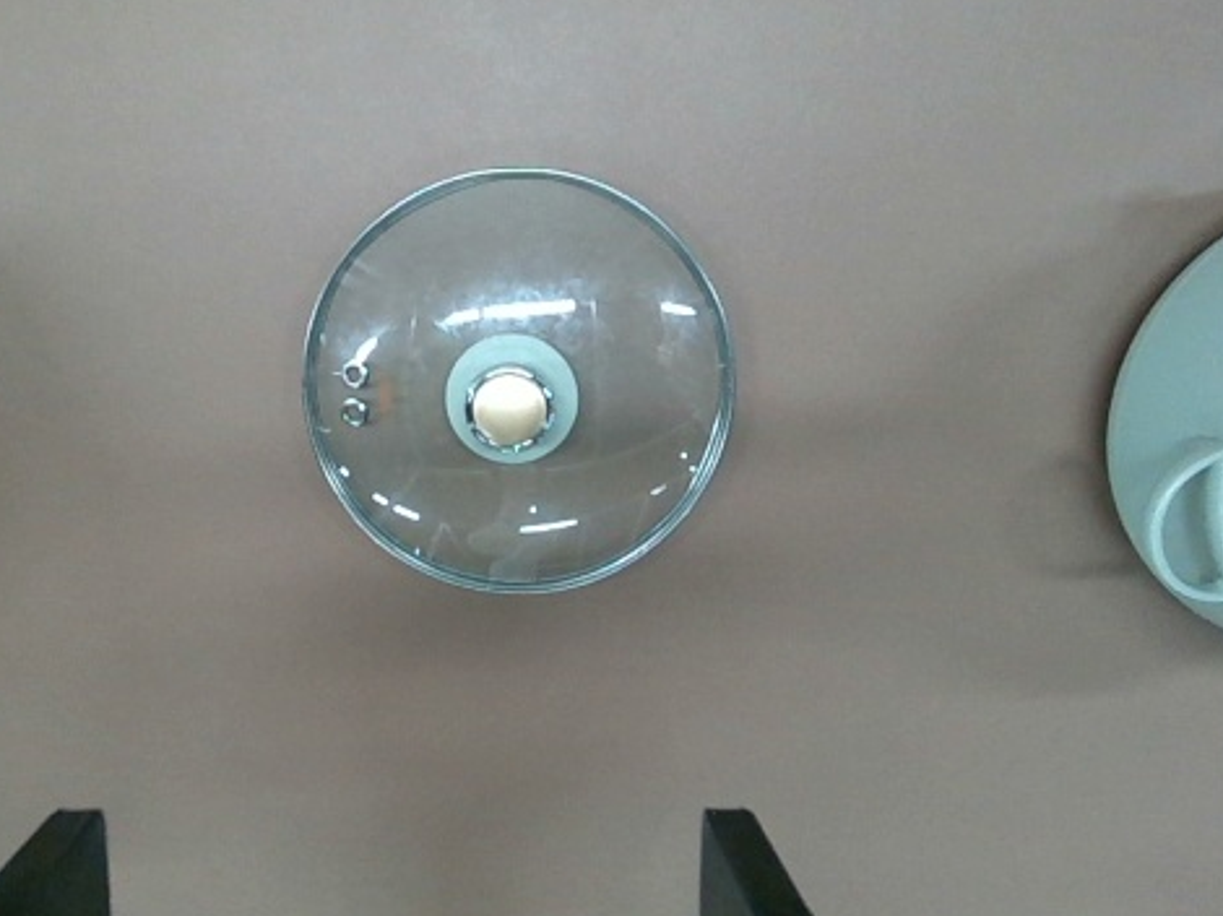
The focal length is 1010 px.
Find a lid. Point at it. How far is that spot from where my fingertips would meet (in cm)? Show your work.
Where the fingertips would meet: at (408, 832), depth ≈ 16.4 cm
Lid: at (519, 376), depth ≈ 52.6 cm
Ahead = object depth - fingertip depth = 52.6 - 16.4 = 36.2 cm
Right of the fingertips ≈ 3.5 cm
Down from the fingertips ≈ -10.1 cm
Straight-line distance = √(ahead² + right² + down²) = √(36.2² + 3.5² + (-10.1)²) = 37.7 cm
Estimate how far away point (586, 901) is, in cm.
63.7
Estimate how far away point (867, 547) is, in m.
0.573
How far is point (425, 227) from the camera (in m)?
0.548
